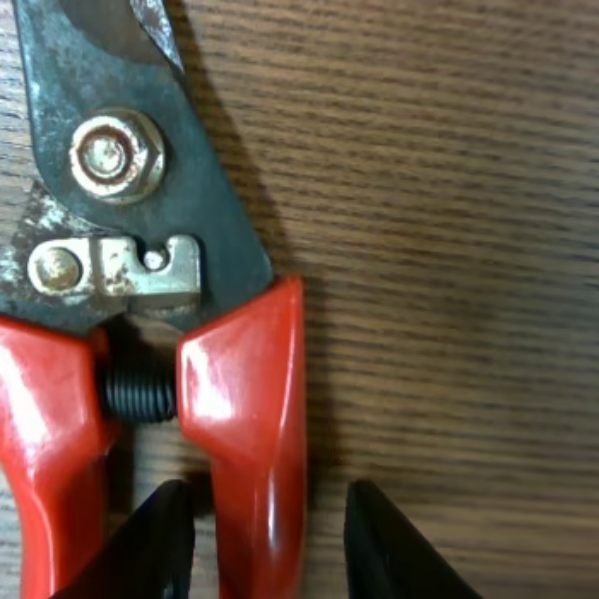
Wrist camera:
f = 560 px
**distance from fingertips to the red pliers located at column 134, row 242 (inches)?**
2.0 in

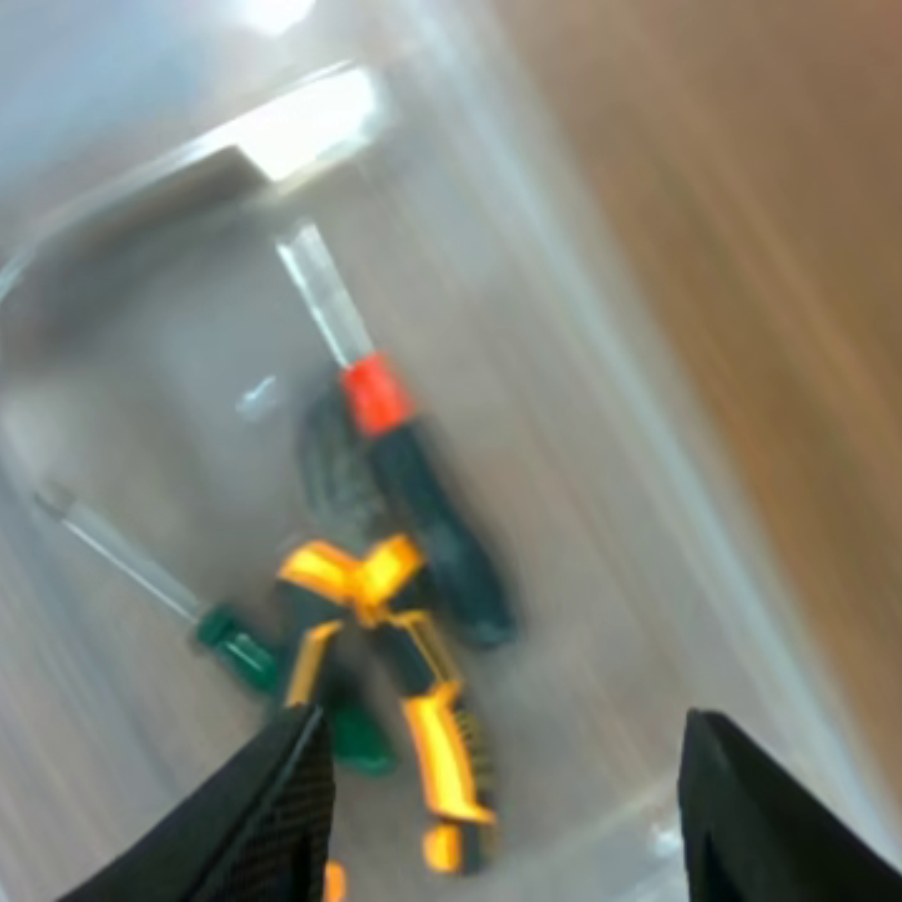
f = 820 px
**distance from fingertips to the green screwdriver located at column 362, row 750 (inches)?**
7.0 in

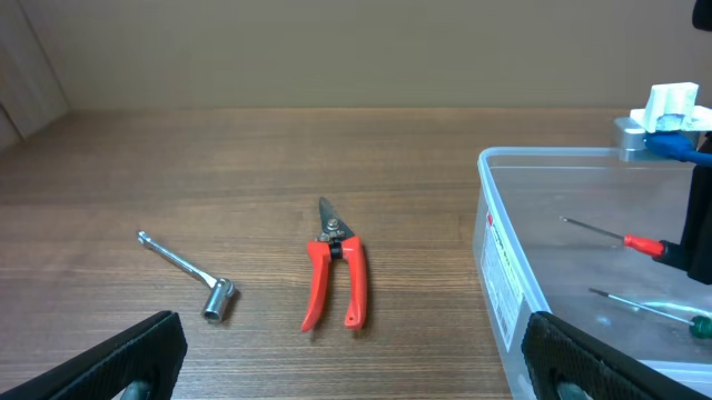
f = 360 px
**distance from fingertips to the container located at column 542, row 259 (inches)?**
11.3 in

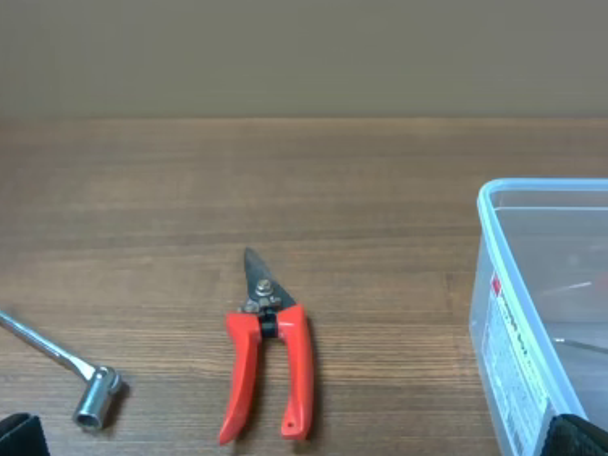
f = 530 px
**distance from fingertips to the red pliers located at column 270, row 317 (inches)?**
9.6 in

